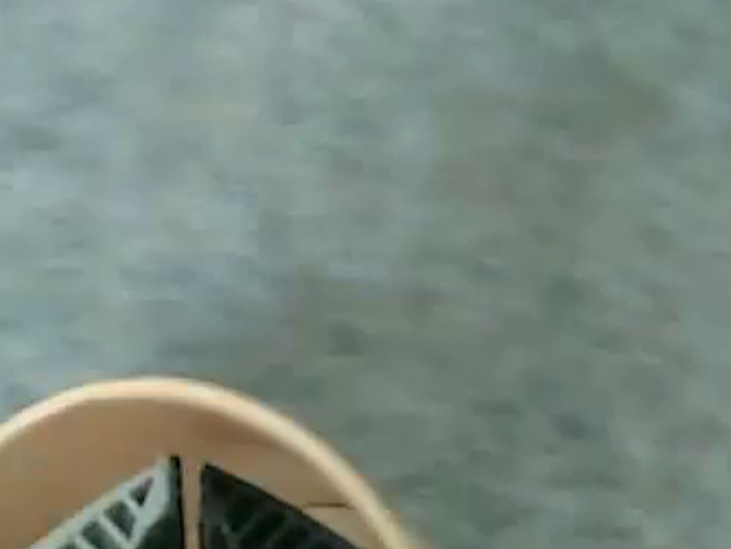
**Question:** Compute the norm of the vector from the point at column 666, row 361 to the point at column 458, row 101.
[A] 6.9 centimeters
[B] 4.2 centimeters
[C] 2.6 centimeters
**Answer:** A

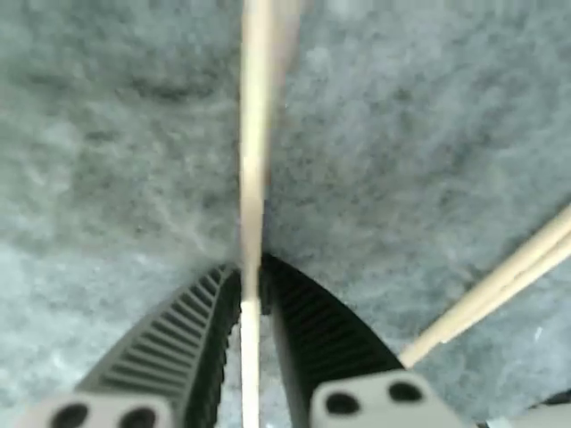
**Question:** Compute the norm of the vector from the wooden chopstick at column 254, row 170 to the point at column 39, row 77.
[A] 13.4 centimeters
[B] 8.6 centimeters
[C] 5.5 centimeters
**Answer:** C

